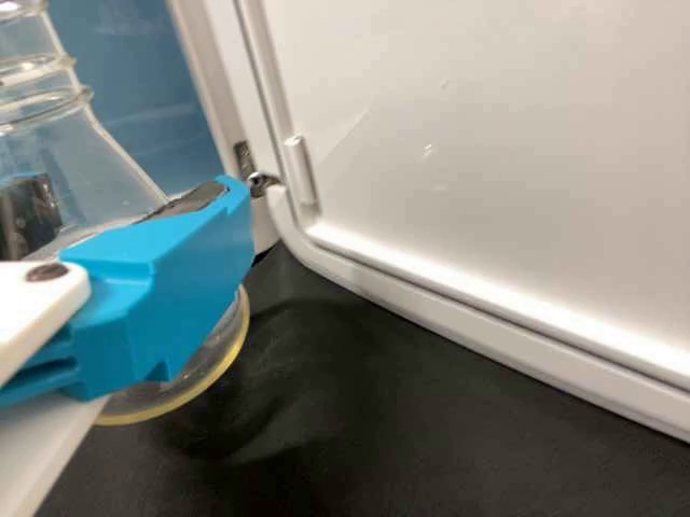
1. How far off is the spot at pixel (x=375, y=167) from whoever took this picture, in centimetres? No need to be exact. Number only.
21
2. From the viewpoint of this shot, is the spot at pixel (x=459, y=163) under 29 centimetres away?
yes
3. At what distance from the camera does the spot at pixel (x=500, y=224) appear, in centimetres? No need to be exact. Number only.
18
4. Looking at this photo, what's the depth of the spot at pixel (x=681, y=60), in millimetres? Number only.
115
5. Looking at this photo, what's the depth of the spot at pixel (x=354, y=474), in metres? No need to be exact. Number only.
0.18
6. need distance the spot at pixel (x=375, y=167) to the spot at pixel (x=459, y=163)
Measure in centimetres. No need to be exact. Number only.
5
